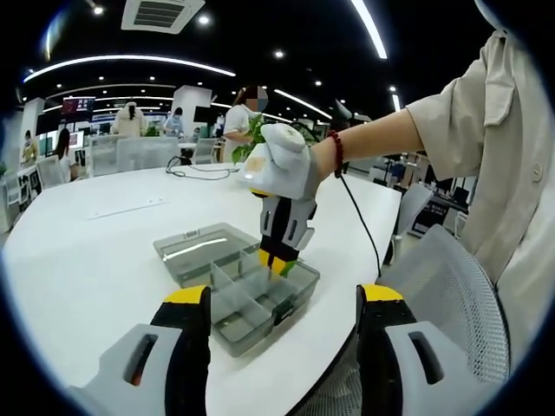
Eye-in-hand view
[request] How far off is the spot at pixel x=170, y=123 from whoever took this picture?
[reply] about 2994 millimetres
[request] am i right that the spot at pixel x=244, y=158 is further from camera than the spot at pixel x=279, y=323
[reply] yes
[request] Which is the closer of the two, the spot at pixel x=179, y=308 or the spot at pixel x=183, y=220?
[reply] the spot at pixel x=179, y=308
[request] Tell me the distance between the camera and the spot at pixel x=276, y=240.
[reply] about 241 millimetres
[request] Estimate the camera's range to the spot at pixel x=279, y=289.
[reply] about 233 millimetres
